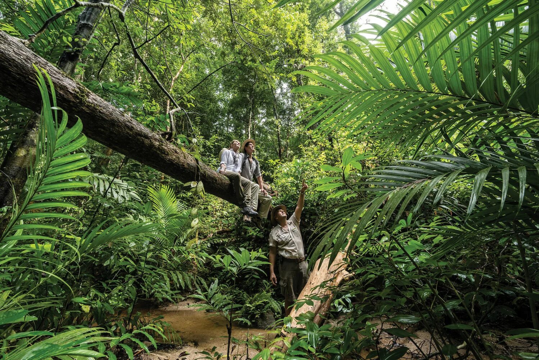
**Question:** What's the distance between the palm frond located at x=111, y=187 and the tan trousers located at x=243, y=189? A rough figure will do. Say it as you would aloud.
**Answer:** Two hundred three centimetres.

**Question:** How far back from the palm frond located at x=111, y=187 is the man's khaki shirt located at x=288, y=239 along the optical axis? A rough figure will do. Say it as you would aloud.
**Answer:** One hundred five centimetres.

**Question:** Of the two, point x=417, y=89 and the tan trousers located at x=243, y=189, which one is farther back?
**Answer:** The tan trousers located at x=243, y=189.

**Question:** Between point x=117, y=125 and point x=46, y=140, which is nearer the lens?
**Answer:** Point x=46, y=140.

**Question:** What is the Euclidean distance between point x=417, y=89 and the man's khaki shirt located at x=288, y=239? A rough figure will do. Say it as you would aloud.
**Answer:** Three hundred twenty-nine centimetres.

